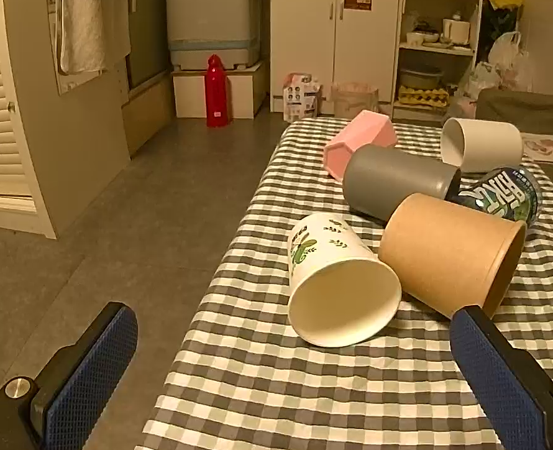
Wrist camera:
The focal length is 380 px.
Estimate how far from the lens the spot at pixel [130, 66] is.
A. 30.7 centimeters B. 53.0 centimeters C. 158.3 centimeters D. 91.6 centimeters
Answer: C
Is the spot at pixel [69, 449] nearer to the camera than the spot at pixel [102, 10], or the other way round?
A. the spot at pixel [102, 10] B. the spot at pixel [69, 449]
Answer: B
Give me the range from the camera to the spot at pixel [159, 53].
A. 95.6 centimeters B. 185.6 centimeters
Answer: B
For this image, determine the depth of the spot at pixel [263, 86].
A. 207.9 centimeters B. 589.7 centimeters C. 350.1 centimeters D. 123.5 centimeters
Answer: A
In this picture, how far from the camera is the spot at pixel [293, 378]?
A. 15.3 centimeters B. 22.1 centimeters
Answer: B
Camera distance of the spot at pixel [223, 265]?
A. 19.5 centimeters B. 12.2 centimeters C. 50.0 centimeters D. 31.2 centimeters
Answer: D
